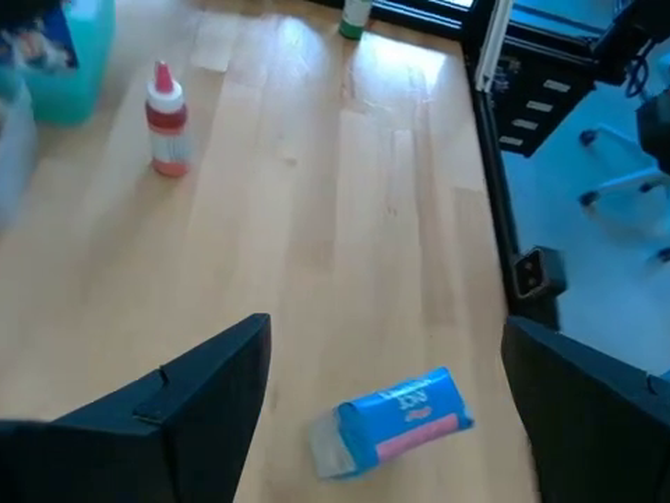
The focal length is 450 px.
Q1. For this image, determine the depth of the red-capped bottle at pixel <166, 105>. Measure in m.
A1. 0.372 meters

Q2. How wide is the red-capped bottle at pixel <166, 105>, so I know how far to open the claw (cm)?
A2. 3.2 centimeters

